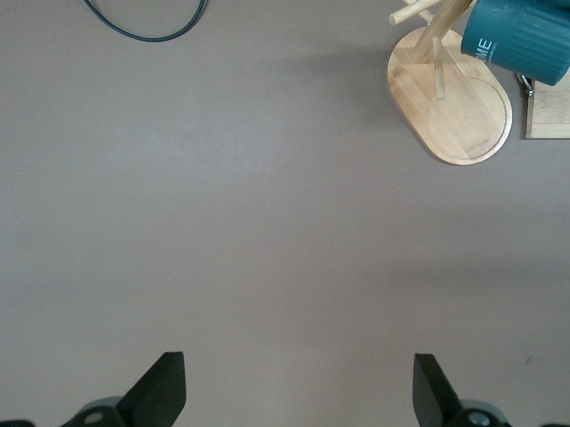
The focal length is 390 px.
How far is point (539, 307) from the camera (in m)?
0.623
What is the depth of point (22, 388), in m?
0.672
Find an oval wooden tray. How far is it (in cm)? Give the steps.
Location: (463, 128)
Opposite edges: (409, 121), (488, 69)
Apparent span = √((488 - 409)² + (121 - 69)²) = 95 px
Actual span ≈ 13.7 cm
Distance = focal length · actual span / apparent span = 390 · 13.7 / 95 = 56.2 cm
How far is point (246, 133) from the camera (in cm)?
59.9
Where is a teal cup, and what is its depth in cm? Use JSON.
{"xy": [530, 30], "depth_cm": 33.5}
